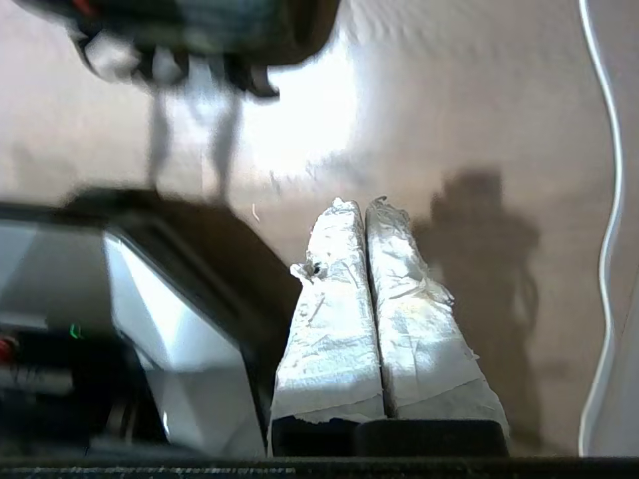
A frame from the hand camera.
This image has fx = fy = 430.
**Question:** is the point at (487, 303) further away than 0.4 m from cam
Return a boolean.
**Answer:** True

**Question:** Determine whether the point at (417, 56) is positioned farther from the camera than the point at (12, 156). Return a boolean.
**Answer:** False

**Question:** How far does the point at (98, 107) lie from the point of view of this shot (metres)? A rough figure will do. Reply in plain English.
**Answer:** Roughly 0.60 m.

